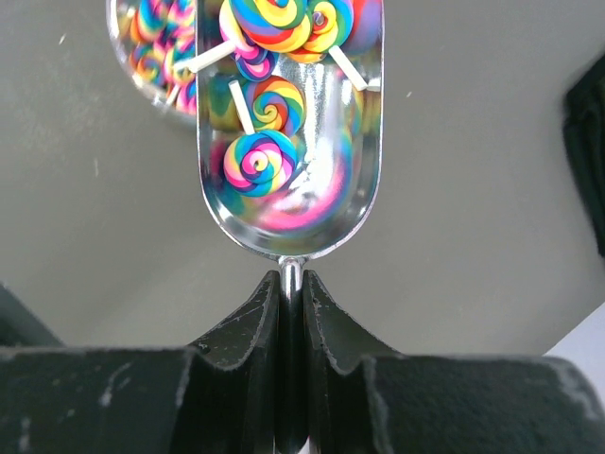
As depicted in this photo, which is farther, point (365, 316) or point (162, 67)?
point (365, 316)

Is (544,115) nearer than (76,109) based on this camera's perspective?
No

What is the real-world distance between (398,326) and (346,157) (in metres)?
0.265

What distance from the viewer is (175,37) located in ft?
0.653

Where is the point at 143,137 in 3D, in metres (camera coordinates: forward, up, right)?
(0.250, 0.063, -0.108)

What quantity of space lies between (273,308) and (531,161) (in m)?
0.366

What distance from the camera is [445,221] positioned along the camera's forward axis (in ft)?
1.136

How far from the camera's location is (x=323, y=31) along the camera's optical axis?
4.75 inches

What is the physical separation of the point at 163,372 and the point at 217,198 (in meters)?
0.095

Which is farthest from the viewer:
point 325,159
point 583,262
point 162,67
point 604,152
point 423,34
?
point 583,262

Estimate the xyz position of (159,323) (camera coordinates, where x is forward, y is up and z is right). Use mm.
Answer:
(281, -71, -109)

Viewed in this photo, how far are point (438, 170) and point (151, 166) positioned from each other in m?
0.239

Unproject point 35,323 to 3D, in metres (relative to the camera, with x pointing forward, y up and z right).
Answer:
(0.255, -0.065, -0.186)

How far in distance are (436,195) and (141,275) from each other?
0.257 m

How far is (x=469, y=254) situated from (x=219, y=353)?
345mm

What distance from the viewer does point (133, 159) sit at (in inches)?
9.89

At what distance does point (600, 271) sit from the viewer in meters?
0.435

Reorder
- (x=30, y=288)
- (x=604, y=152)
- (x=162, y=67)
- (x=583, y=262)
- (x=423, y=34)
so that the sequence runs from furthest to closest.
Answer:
(x=583, y=262) → (x=604, y=152) → (x=423, y=34) → (x=30, y=288) → (x=162, y=67)

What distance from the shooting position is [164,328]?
28.2 centimetres

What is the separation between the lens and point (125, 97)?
0.794 ft

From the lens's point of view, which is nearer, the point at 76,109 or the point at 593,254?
the point at 76,109

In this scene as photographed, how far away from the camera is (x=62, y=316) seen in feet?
0.846

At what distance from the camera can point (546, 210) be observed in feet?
1.266
